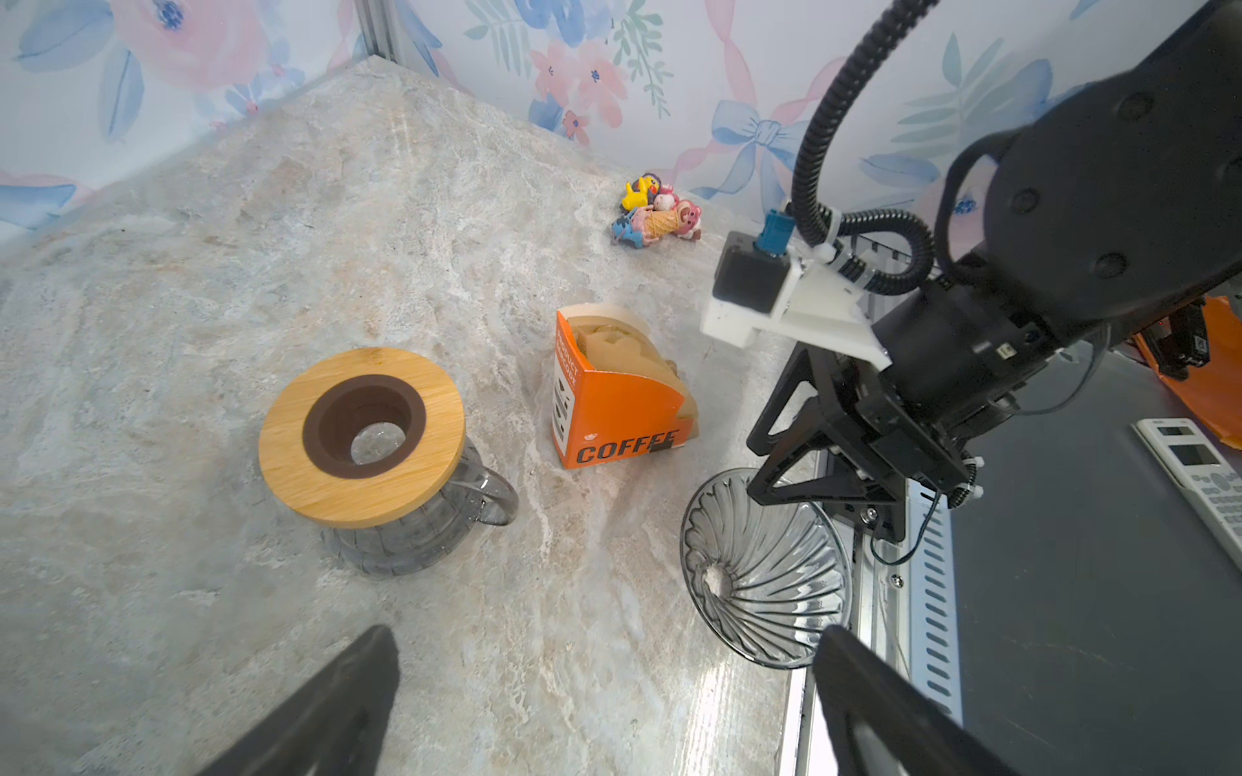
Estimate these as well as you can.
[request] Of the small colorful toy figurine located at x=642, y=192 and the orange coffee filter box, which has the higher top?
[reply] It's the orange coffee filter box.
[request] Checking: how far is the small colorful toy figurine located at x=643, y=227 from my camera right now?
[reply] It's about 491 millimetres away.
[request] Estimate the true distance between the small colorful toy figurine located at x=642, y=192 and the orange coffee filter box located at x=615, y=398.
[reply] My estimate is 323 millimetres.
